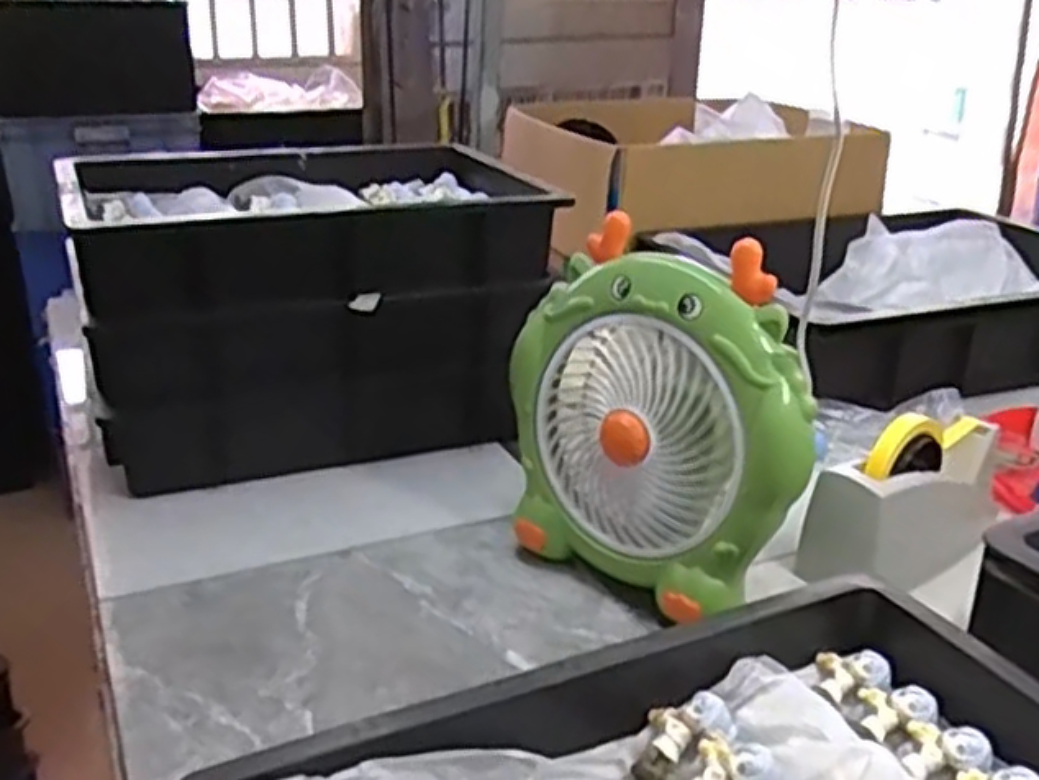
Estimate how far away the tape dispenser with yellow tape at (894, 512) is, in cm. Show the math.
Endpoints: (805, 513), (996, 513)
True size ≈ 16.2 cm
Size in pixels = 996 - 805 = 191 px
Focal length ≈ 1020 px
Distance from the camera = focal length · true size / size in pixels = 1020 · 16.2 / 191 = 86.5 cm
